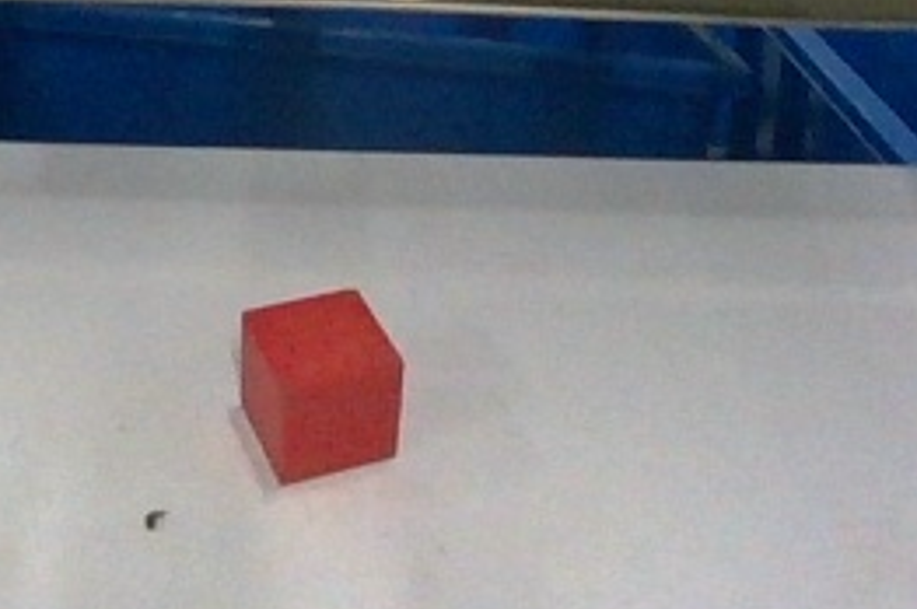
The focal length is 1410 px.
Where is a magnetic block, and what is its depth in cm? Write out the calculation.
Pixel: (323, 383)
Opposite edges: (301, 299), (343, 469)
Size in pixels = sqrt((343 - 301)**2 + (469 - 299)**2) = 175 px
Physical size ~ 4.7 cm
Distance from the camera = focal length * physical size / size in pixels = 1410 * 4.7 / 175 = 37.9 cm
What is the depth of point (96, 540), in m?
0.359
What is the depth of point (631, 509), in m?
0.374
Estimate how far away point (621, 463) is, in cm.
38.9
